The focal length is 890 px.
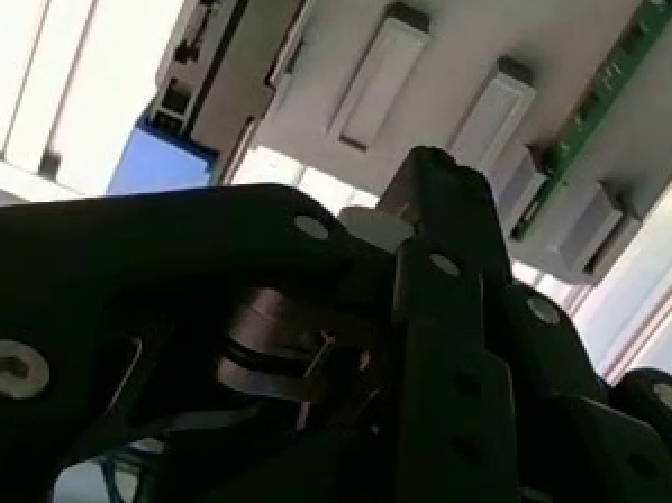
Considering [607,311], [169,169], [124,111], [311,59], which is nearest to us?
[169,169]

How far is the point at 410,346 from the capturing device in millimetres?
97

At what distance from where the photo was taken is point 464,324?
112mm

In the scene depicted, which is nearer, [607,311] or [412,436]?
[412,436]

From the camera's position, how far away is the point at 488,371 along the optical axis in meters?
0.099

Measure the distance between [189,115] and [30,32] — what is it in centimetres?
18.3

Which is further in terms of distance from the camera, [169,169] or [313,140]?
[313,140]

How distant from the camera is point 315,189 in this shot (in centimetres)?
38.4

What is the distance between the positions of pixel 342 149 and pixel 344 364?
9.80 inches

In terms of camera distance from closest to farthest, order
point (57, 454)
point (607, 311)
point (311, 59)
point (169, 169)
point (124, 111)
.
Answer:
1. point (57, 454)
2. point (169, 169)
3. point (311, 59)
4. point (124, 111)
5. point (607, 311)

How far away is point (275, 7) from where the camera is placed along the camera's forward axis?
195mm

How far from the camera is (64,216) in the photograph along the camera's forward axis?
10.1 cm

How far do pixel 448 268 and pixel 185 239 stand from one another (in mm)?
39

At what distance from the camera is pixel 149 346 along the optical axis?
0.104 metres

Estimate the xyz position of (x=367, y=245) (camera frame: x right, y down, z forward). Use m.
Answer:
(0.004, -0.001, 0.121)

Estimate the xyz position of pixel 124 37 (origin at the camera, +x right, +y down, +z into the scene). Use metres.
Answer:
(-0.083, -0.085, 0.357)

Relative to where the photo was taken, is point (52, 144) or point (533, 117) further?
point (52, 144)

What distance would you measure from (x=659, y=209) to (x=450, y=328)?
0.995ft

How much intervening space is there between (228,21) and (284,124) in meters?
0.167

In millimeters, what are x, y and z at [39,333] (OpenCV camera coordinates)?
(-27, 8, 83)

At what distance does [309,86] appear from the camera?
354 millimetres

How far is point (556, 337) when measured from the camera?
0.406ft

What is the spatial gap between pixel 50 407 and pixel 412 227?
77 millimetres
